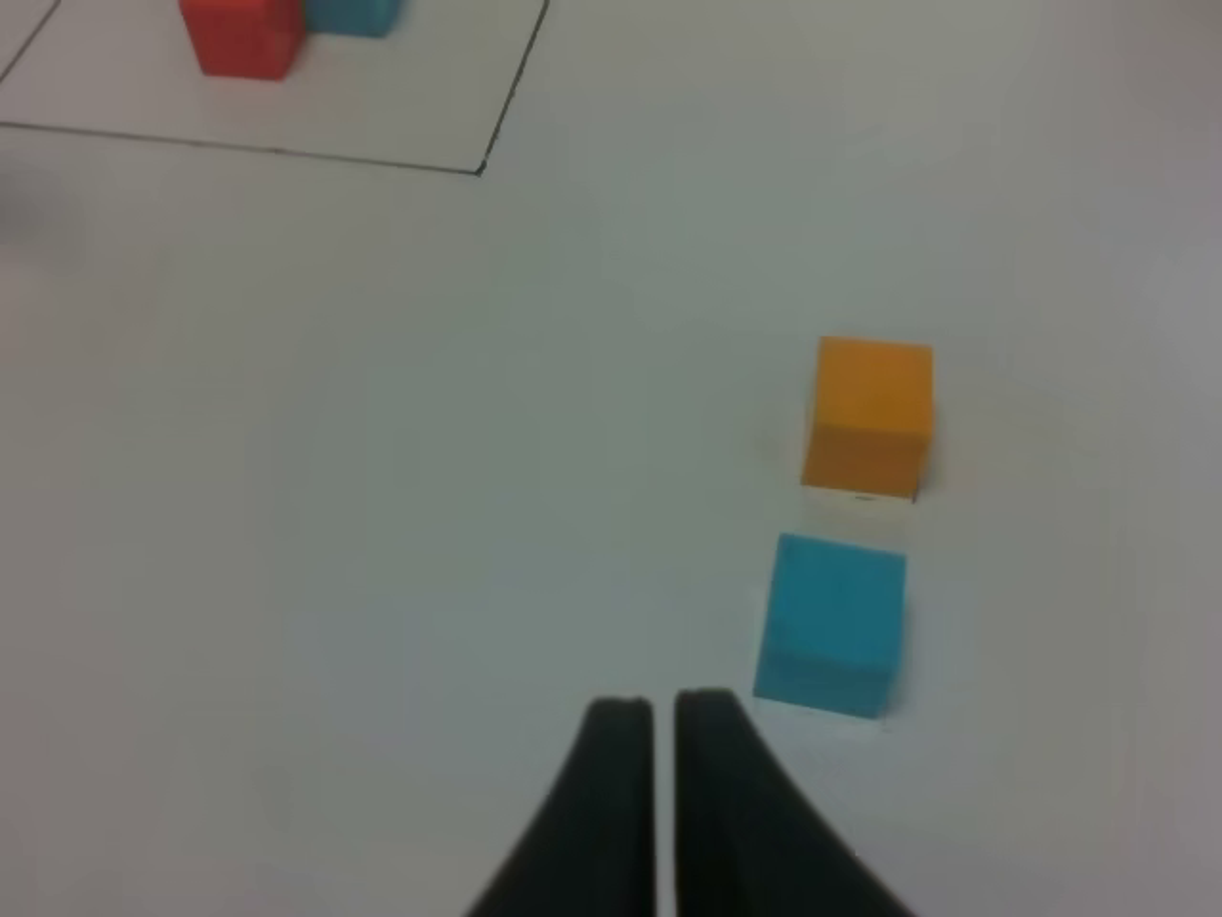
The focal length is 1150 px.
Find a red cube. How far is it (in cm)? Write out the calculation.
Pixel: (249, 39)
Opposite edges: (191, 40), (302, 40)
Size in the image = 302 − 191 = 111 px
True size ≈ 5.0 cm
Distance = focal length × true size ÷ size in the image = 1150 × 5.0 ÷ 111 = 51.8 cm
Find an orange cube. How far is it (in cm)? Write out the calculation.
Pixel: (871, 428)
Opposite edges: (862, 492), (881, 342)
Size in the image = √((881 − 862)² + (492 − 342)²) = 151 px
True size ≈ 5.4 cm
Distance = focal length × true size ÷ size in the image = 1150 × 5.4 ÷ 151 = 41.1 cm
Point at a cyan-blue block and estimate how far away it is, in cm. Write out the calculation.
Pixel: (833, 631)
Opposite edges: (821, 708), (849, 546)
Size in the image = √((849 − 821)² + (708 − 546)²) = 164 px
True size ≈ 5.3 cm
Distance = focal length × true size ÷ size in the image = 1150 × 5.3 ÷ 164 = 37.2 cm
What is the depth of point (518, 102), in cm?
55.2
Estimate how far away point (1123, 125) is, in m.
0.54
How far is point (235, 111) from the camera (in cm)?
54.4
